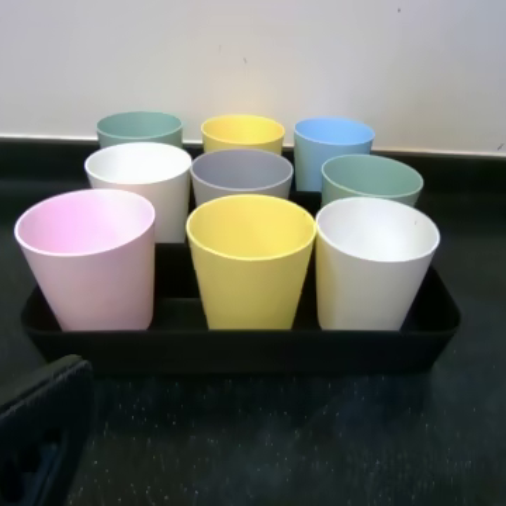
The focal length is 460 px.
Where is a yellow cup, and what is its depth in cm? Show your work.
Location: (250, 231)
Edge pixels: (250, 194), (250, 328)
Size in the image = 328 − 194 = 134 px
Physical size ≈ 8.3 cm
Depth = focal length × physical size ÷ size in the image = 460 × 8.3 ÷ 134 = 28.5 cm
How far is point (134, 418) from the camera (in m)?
0.252
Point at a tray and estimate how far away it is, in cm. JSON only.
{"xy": [179, 349], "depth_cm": 26.2}
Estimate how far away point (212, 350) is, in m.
0.265
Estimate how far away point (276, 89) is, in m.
0.447
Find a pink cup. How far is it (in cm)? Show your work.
Location: (82, 231)
Edge pixels: (85, 190), (85, 329)
Size in the image = 329 − 190 = 139 px
Physical size ≈ 8.3 cm
Depth = focal length × physical size ÷ size in the image = 460 × 8.3 ÷ 139 = 27.5 cm
